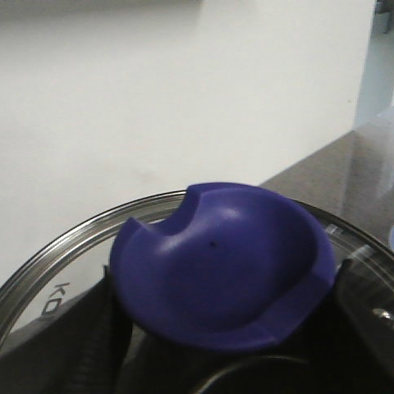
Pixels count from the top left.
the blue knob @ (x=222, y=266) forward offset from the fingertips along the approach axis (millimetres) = 9
